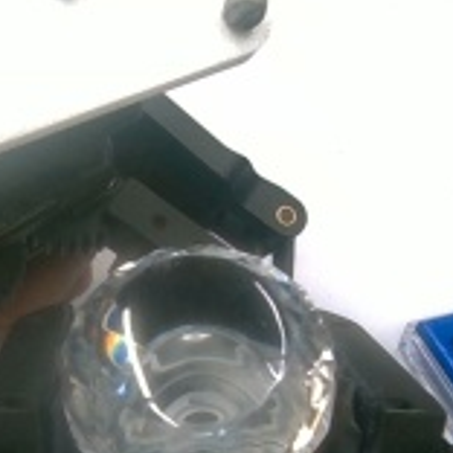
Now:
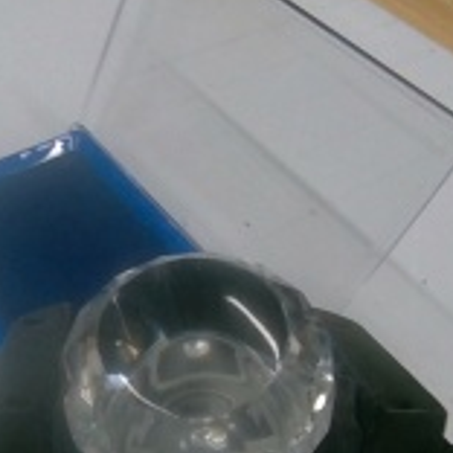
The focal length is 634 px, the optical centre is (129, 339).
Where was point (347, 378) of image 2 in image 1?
on the gripper
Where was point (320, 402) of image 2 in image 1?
moved
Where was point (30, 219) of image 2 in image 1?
out of view
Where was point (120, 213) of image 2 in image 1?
out of view
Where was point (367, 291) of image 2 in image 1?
out of view
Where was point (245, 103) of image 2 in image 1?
out of view
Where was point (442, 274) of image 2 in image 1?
out of view
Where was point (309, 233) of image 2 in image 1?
out of view
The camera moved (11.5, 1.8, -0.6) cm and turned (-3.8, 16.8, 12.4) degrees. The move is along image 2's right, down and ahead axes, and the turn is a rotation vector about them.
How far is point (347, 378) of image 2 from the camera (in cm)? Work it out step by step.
Same point in image 1: it moves with the camera, so can't triangulate
Depth: about 8.5 cm
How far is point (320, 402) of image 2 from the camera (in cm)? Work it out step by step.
Same point in image 1: it moved, so can't triangulate
Depth: about 8.2 cm
